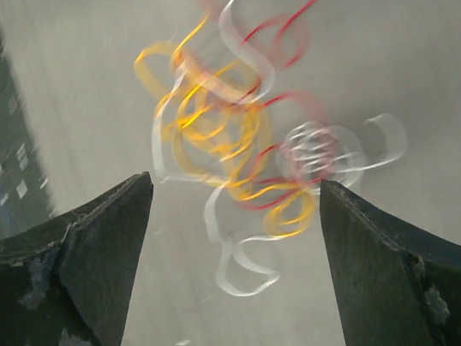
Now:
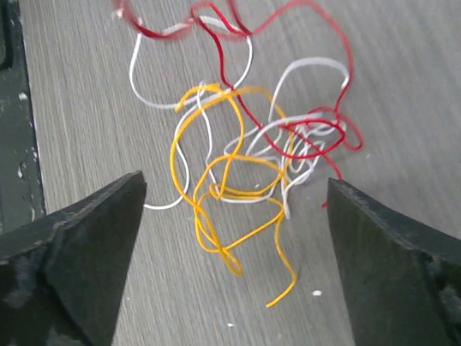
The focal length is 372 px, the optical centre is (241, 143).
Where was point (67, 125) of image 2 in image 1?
[25, 27]
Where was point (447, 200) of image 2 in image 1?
[321, 89]
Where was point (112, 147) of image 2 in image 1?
[64, 46]
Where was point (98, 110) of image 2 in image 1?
[49, 13]
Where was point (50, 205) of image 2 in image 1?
[23, 95]
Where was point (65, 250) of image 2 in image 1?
on the gripper
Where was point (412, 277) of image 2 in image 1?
on the gripper
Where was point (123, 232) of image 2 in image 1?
on the gripper
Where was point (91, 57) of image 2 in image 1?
out of view
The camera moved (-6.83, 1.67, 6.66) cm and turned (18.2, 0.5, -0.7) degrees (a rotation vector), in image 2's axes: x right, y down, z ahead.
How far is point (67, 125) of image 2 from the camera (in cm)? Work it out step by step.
Match in image 1: (25, 27)
Lens distortion: small
Without the rotation = (25, 27) rotated by (-18.2, -0.5, 0.7) degrees = (31, 146)
Disparity in x = 31 - 67 = -36 px
Pixels from centre = 31 - 241 = -210 px
Depth = (focal length × move right - pixels from centre × move ahead) / disparity = (372 × (-6.83) - (-210) × 6.66) / (-36) = (-2540.76 - (-1398.6)) / (-36) = -1142.16 / (-36) = 31.7 cm
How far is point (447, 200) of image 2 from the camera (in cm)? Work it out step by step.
Match in image 1: (321, 89)
Lens distortion: small
Without the rotation = (321, 89) rotated by (-18.2, -0.5, 0.7) degrees = (318, 209)
Disparity in x = 318 - 447 = -129 px
Pixels from centre = 318 - 241 = 77 px
Depth = (focal length × move right - pixels from centre × move ahead) / disparity = (372 × (-6.83) - 77 × 6.66) / (-129) = (-2540.76 - 512.82) / (-129) = -3053.58 / (-129) = 23.7 cm
